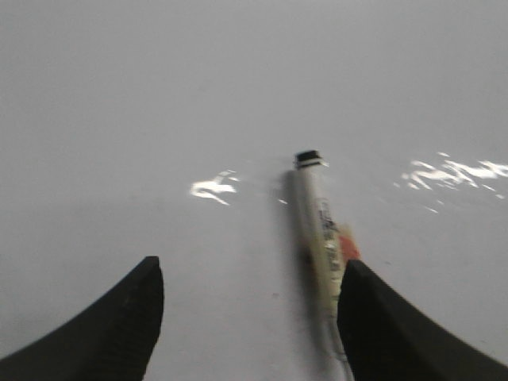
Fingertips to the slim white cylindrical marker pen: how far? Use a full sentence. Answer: Distance from the claw tips to the slim white cylindrical marker pen is estimated at 4.3 inches.
